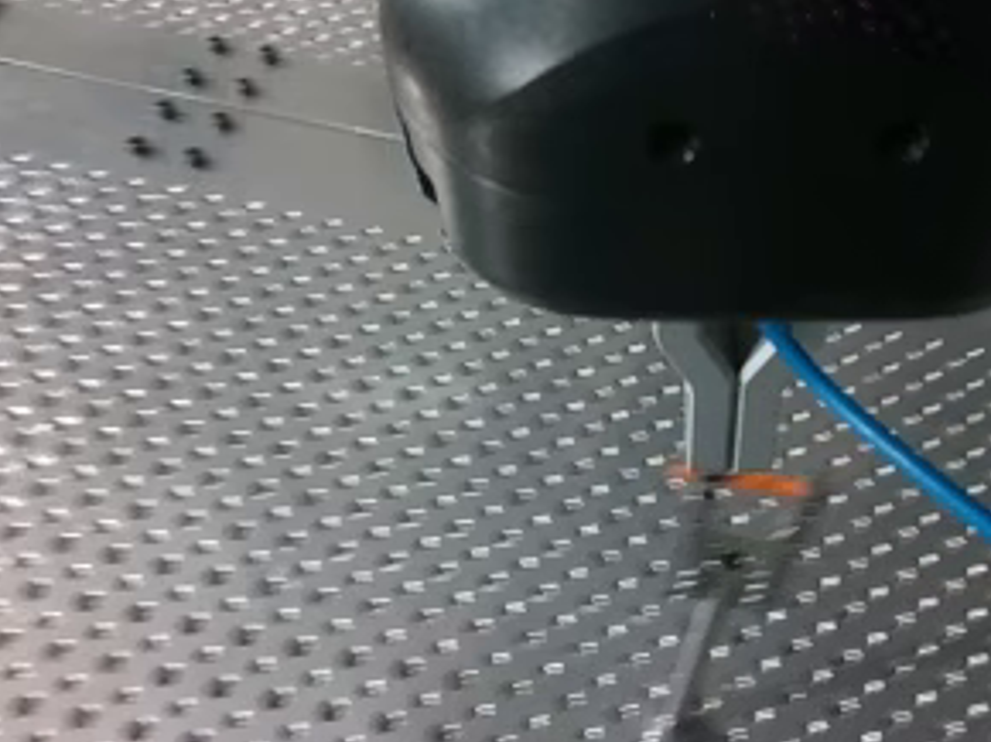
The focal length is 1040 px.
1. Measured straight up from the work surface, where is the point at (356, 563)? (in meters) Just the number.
0.000
